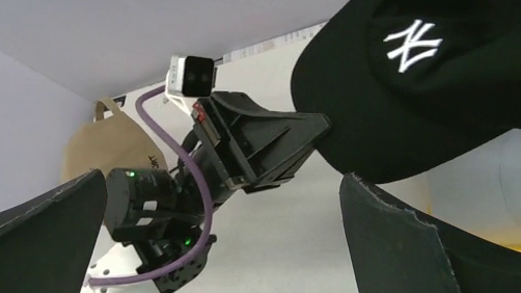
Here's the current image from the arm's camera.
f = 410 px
**Question:** Judging sizes from this photo as if everything were the same distance away, would you overestimate or underestimate the size of the black hat at <444, 57> relative to the white hat at <504, 192>?
**Answer:** overestimate

**Question:** To bring the white hat at <504, 192> within the gripper's grasp, should the gripper travel toward the camera image's left side?
**Answer:** no

**Question:** Dragging both straight at the camera, does the white hat at <504, 192> reach it after the black hat at <444, 57>?
**Answer:** yes

